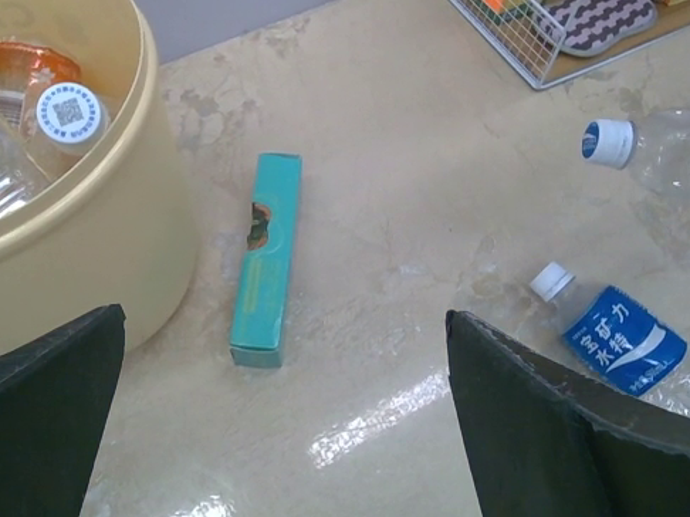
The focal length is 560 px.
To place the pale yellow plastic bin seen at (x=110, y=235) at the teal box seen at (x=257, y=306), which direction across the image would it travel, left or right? right
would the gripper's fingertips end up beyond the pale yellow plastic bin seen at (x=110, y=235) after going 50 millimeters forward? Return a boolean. false
